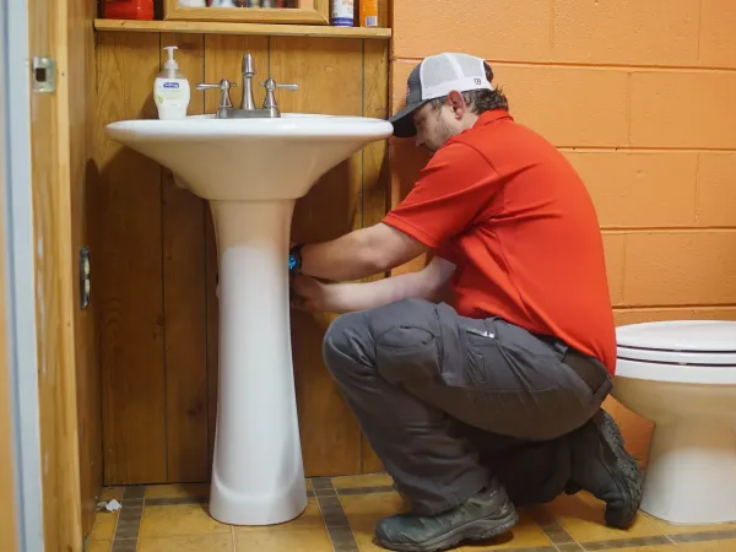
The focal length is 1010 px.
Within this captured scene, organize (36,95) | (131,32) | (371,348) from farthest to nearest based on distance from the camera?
1. (131,32)
2. (371,348)
3. (36,95)

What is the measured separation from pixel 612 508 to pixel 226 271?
3.09 ft

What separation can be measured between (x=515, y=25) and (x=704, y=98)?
52 cm

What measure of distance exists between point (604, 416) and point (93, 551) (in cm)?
108

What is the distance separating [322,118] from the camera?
213cm

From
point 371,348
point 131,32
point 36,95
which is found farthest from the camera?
point 131,32

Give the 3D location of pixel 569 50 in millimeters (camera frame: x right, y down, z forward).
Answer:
(476, -531, 2361)

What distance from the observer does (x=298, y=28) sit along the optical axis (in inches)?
88.7

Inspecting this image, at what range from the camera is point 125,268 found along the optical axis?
2318mm

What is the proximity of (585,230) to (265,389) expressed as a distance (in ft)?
2.40

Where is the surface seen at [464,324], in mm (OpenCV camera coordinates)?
(182, 91, 1897)

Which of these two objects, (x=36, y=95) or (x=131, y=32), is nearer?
(x=36, y=95)

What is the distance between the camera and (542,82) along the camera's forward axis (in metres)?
2.35

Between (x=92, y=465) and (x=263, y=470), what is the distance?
374 millimetres

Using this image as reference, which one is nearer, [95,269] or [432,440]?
[432,440]

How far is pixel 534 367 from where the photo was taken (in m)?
1.88

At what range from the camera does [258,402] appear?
2.11m

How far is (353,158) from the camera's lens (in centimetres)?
235

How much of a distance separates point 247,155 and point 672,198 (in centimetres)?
112

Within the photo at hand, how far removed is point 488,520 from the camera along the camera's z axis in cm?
199

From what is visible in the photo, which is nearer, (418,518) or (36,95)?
(36,95)

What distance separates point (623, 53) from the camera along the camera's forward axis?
2392 millimetres

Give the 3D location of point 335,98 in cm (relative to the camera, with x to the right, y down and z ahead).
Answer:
(-7, -41, 233)
